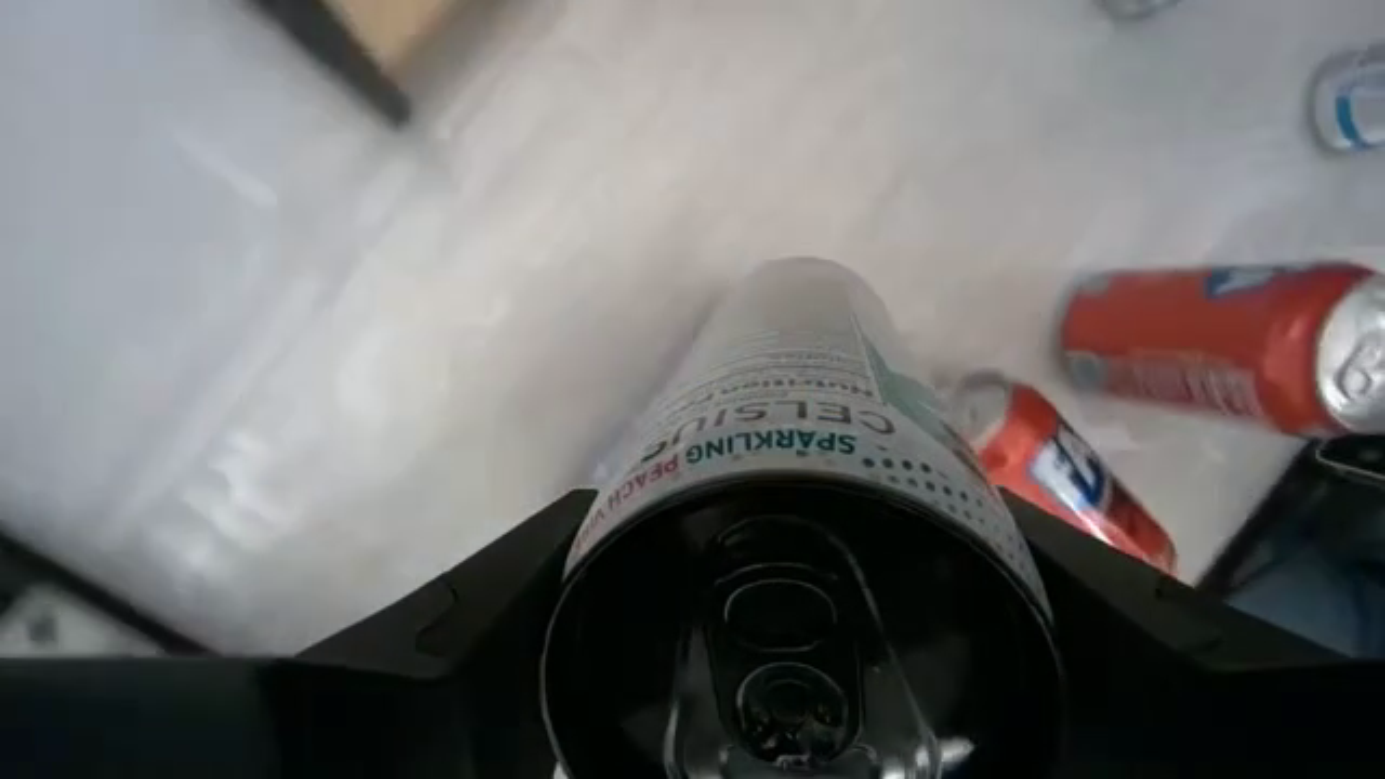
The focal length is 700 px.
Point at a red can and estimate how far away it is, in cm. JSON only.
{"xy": [1238, 342], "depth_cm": 26.2}
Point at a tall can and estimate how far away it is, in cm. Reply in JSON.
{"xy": [801, 526], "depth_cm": 7.0}
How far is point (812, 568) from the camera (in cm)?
7.0
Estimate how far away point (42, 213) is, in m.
0.25
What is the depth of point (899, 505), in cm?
6.6
